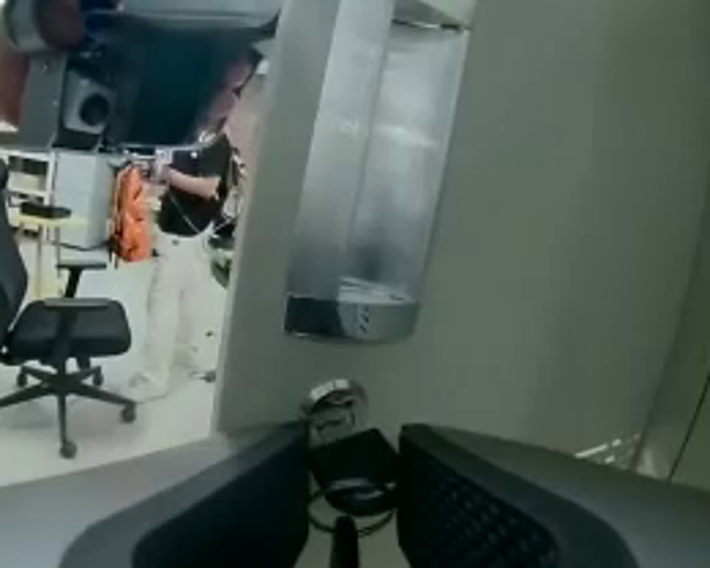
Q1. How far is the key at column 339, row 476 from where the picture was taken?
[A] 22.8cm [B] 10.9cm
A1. [B] 10.9cm

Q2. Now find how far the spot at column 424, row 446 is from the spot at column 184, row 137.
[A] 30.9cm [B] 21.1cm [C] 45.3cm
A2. [B] 21.1cm

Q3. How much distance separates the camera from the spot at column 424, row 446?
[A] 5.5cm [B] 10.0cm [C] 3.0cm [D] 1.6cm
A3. [B] 10.0cm

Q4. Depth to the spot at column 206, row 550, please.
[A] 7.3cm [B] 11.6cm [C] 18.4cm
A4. [A] 7.3cm

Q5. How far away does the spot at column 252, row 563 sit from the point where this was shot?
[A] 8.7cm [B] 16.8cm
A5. [A] 8.7cm

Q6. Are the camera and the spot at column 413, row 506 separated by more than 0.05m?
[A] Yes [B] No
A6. [A] Yes

